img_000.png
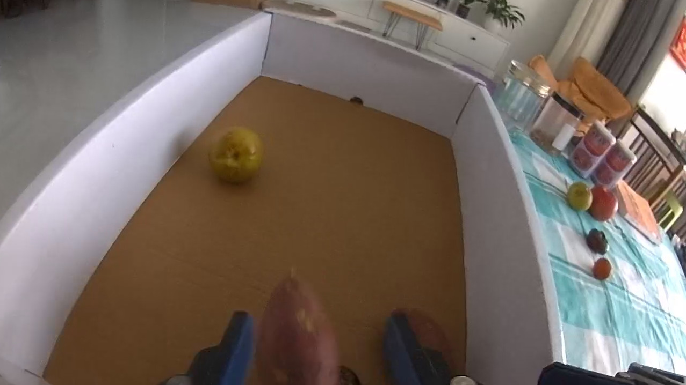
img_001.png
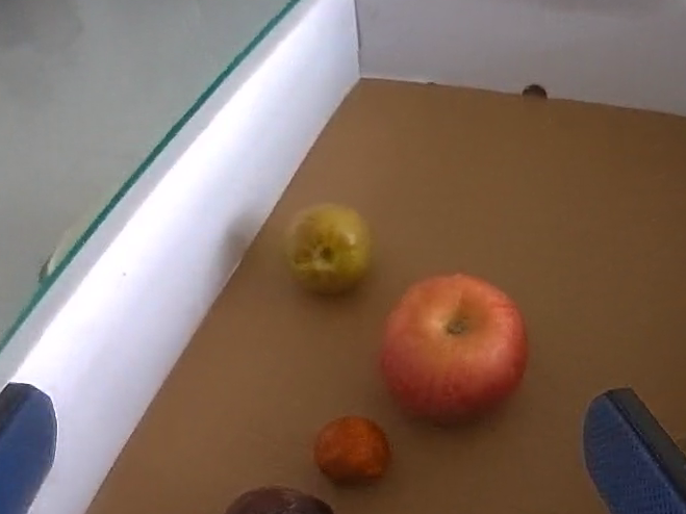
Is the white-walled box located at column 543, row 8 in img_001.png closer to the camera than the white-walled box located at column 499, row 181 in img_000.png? No.
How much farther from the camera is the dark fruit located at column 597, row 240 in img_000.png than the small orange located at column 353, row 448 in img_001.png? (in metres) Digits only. 0.112
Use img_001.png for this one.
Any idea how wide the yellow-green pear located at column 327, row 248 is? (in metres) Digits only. 0.043
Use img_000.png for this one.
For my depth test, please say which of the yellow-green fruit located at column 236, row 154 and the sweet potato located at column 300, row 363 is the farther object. yellow-green fruit
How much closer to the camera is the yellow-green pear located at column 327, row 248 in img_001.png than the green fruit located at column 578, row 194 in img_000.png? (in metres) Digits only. 0.087
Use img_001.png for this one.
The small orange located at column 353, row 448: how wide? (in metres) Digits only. 0.034
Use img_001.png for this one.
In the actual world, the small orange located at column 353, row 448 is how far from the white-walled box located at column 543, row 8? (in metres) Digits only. 0.323
